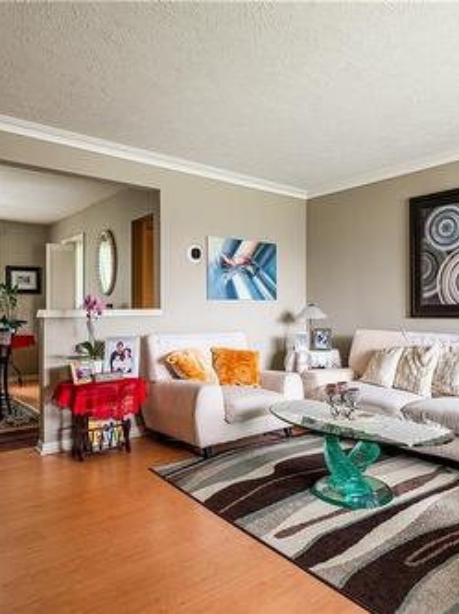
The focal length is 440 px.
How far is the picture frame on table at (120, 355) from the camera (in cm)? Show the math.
Endpoints: (122, 336), (122, 375)
Real size ~ 32.9 cm
Apparent size = 375 - 336 = 39 px
Distance from the camera = focal length * real size / apparent size = 440 * 32.9 / 39 = 371.2 cm
